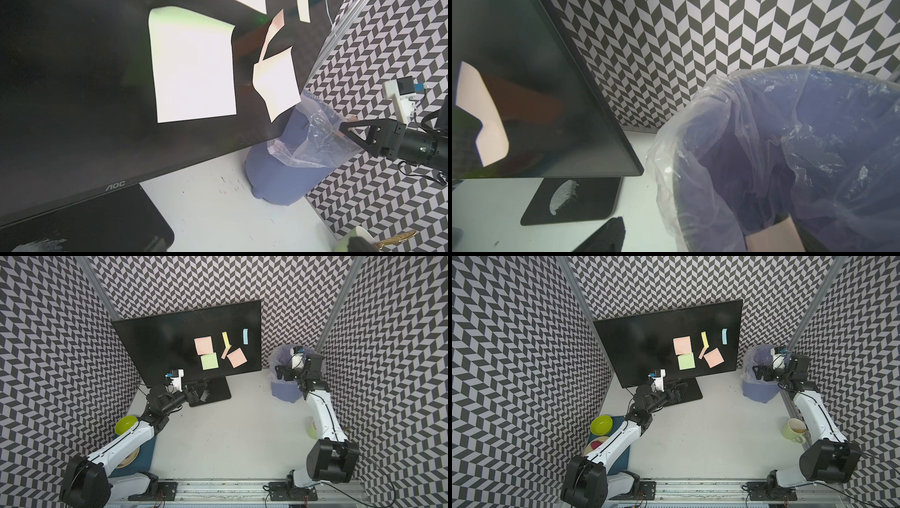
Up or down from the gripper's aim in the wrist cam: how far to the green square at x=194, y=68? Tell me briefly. Should be 47 millimetres up.
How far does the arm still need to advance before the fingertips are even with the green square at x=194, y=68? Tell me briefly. Something like 117 millimetres.
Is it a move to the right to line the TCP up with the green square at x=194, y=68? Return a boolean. false
